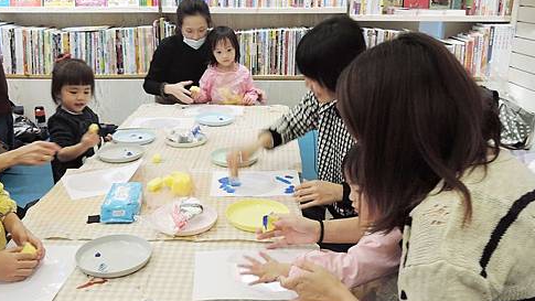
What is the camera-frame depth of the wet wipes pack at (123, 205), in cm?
140.3
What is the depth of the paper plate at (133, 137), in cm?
210.7
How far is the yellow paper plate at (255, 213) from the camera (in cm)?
141.3
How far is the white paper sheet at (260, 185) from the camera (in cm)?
161.9
